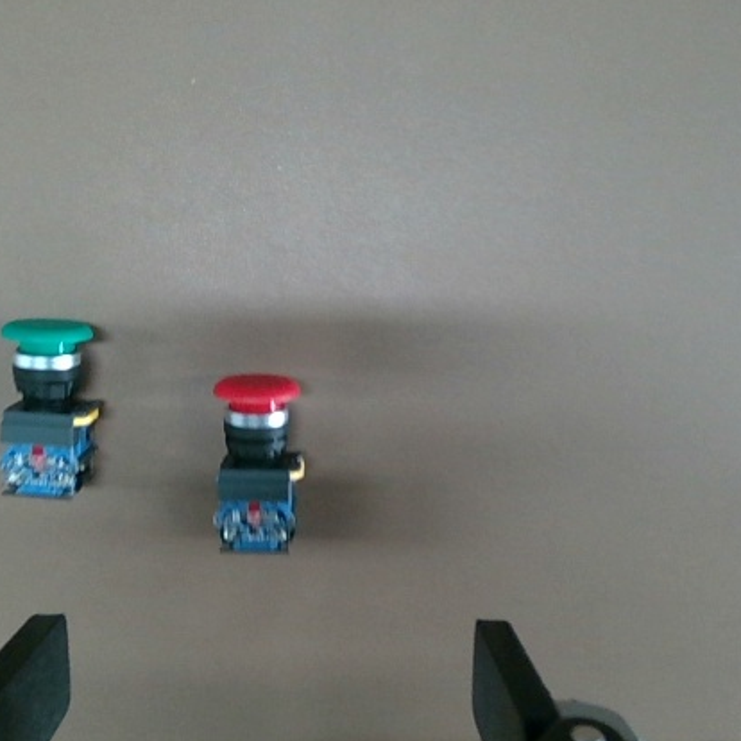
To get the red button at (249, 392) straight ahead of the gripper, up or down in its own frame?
Up.

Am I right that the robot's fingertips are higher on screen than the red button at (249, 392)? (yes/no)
No.

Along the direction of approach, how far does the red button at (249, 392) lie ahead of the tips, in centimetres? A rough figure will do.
14 cm.

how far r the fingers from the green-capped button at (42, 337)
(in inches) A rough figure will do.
7 in.

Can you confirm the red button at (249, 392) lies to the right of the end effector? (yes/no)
No.

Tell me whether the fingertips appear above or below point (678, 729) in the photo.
Above.

